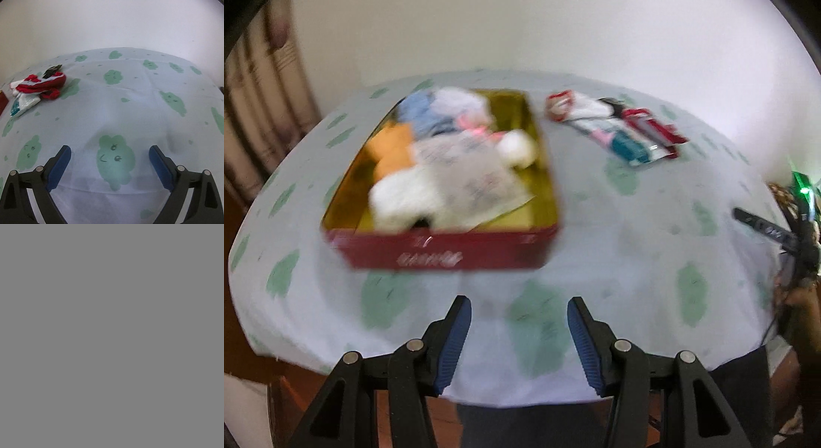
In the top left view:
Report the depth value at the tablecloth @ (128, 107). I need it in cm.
16.9 cm
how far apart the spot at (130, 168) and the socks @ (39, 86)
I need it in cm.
20.7 cm
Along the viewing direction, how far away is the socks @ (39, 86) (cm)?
16.7 cm
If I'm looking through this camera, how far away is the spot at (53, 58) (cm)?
41.1 cm
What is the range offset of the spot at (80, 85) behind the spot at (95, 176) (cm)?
12.3 cm
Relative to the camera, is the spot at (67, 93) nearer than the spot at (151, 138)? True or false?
False
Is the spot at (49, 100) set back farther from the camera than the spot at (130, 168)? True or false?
True
